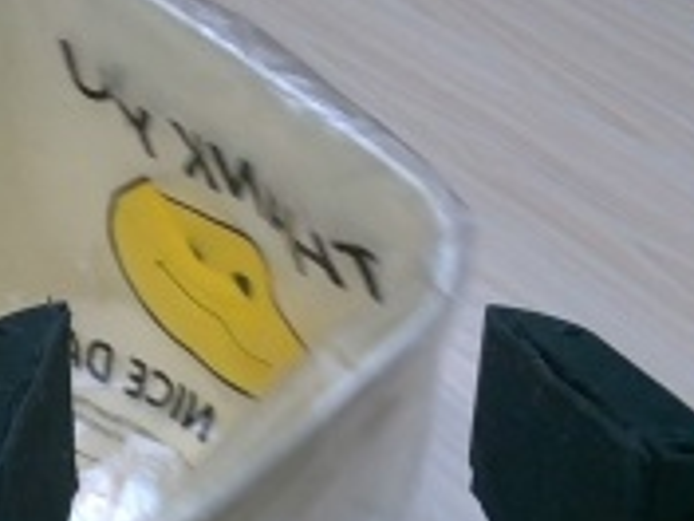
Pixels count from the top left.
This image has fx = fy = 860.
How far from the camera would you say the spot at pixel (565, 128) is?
Approximately 0.407 metres.
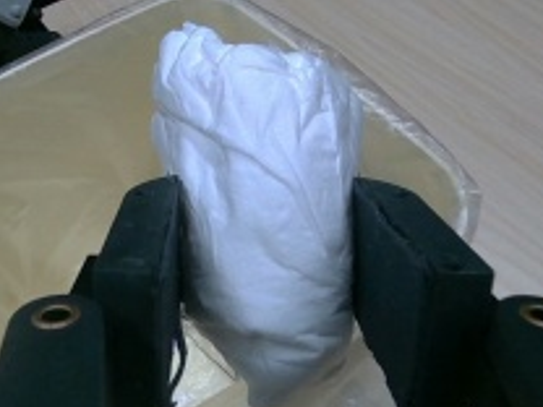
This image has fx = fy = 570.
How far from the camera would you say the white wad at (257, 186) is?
Approximately 0.094 metres.
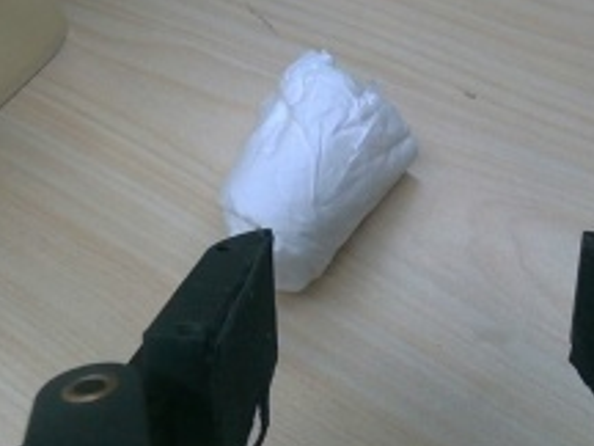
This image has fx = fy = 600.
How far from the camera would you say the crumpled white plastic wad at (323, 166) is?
Approximately 0.157 metres.
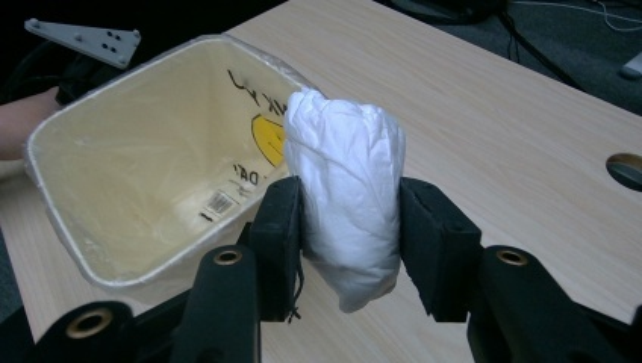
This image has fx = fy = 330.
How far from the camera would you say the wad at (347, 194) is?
Approximately 0.093 metres.
